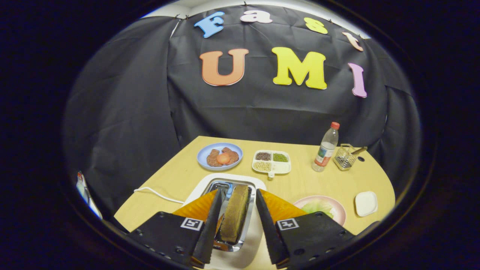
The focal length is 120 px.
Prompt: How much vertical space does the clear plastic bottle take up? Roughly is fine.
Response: 23 centimeters

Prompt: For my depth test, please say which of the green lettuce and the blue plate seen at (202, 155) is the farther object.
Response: the blue plate

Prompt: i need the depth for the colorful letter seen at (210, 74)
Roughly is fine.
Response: 66 centimeters

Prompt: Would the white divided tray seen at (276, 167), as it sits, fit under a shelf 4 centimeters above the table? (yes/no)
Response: yes

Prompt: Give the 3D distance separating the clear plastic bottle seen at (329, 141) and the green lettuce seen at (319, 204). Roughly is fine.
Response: 26 centimeters

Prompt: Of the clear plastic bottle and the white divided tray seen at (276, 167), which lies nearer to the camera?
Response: the clear plastic bottle

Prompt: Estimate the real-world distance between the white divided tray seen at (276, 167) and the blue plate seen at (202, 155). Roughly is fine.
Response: 33 centimeters

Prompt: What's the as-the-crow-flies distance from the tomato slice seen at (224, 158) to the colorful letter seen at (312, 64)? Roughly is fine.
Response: 82 centimeters

